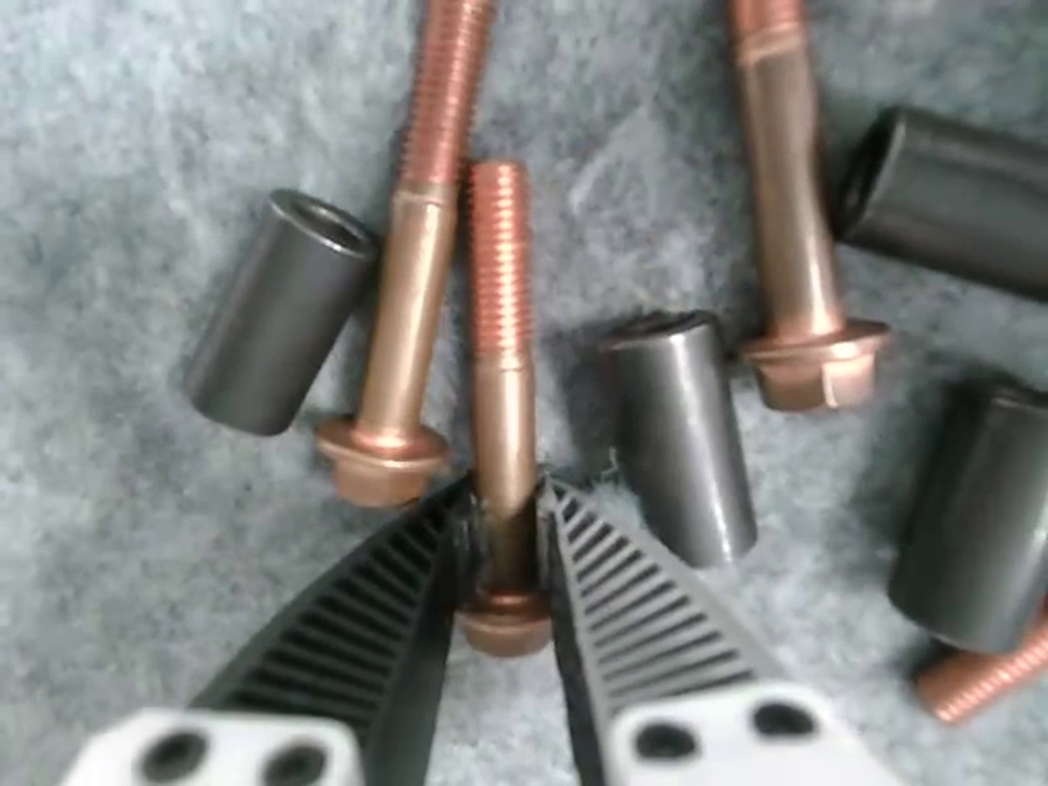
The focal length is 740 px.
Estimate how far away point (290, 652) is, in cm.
8.7
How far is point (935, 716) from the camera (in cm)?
11.0
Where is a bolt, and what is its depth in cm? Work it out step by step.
Position in the image: (500, 279)
Endpoints: (482, 161), (507, 655)
Span in pixels = sqrt((507 - 482)^2 + (655 - 161)^2) = 495 px
Physical span ≈ 7.1 cm
Distance from the camera = focal length * physical span / span in pixels = 740 * 7.1 / 495 = 10.6 cm
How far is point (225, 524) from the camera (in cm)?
12.8
